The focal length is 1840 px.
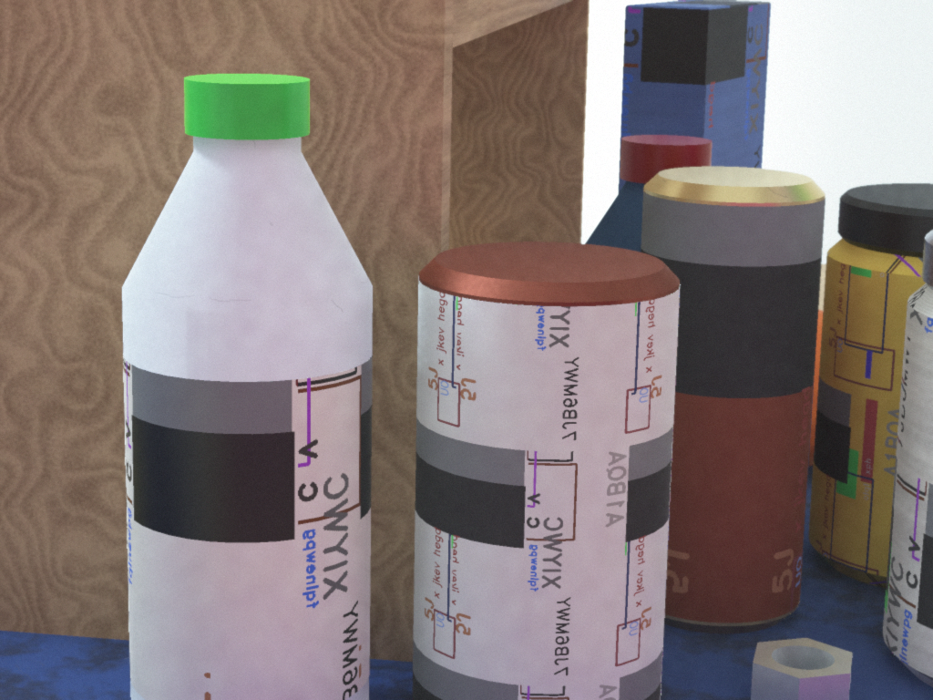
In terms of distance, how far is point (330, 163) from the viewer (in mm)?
496

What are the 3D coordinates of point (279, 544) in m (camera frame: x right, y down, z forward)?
(-0.045, 0.046, 0.439)

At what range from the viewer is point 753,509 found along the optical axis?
53.8 cm

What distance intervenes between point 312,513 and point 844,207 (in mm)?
230

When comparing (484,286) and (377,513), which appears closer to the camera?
(484,286)

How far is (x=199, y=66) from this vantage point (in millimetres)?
495

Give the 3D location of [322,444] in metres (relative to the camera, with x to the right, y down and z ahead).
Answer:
(-0.034, 0.022, 0.440)

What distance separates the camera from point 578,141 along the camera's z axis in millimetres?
948

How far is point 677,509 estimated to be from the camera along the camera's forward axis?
54.2 cm

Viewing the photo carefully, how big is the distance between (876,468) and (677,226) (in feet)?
0.371

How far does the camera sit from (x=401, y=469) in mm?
512

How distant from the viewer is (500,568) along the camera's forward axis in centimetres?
45.1

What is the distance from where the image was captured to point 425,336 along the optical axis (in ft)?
1.502

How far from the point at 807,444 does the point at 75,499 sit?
0.706ft

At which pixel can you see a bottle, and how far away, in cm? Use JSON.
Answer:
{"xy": [248, 417], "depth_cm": 43.1}

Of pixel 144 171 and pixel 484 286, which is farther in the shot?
pixel 144 171

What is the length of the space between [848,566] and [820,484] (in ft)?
0.094

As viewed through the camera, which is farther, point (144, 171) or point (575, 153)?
point (575, 153)
